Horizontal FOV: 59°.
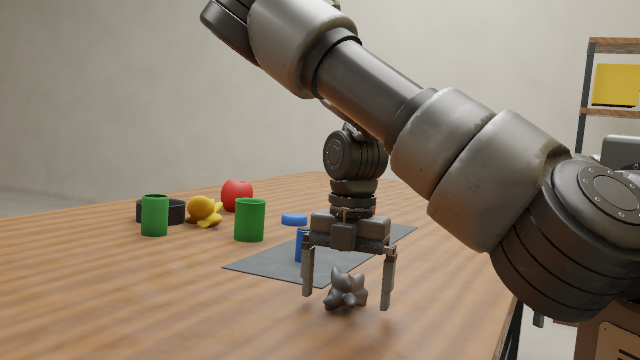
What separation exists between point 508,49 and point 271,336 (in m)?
3.81

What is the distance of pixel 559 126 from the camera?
397.2 cm

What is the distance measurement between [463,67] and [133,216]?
10.912ft

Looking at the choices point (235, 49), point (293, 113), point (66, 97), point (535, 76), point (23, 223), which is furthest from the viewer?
point (66, 97)

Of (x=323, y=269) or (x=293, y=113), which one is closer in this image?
(x=323, y=269)

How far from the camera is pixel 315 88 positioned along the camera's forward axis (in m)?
0.54

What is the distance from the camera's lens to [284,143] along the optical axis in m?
4.86

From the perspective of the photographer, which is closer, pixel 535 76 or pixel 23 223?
pixel 23 223

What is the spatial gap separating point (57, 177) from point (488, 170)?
6.27 metres

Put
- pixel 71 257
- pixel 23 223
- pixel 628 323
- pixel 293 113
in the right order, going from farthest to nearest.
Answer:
pixel 293 113
pixel 23 223
pixel 71 257
pixel 628 323

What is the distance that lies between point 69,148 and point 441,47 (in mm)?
3938

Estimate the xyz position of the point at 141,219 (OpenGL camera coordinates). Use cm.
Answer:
(-38.6, -8.6, -121.9)

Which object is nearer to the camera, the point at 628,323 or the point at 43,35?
the point at 628,323

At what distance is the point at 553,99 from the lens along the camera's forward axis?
3.97 metres

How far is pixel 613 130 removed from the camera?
3.84 m

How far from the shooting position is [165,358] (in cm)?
64.2

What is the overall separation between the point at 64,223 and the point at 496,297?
0.94 metres

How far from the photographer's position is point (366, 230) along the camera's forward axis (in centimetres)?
79.3

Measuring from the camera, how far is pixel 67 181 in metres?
5.92

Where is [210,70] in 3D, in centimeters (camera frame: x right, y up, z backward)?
(-99.2, 99.2, -510.1)

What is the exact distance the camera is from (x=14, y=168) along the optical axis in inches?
245.03

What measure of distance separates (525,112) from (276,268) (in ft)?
11.37

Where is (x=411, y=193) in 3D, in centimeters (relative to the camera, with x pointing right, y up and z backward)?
(36.7, -5.4, -225.7)
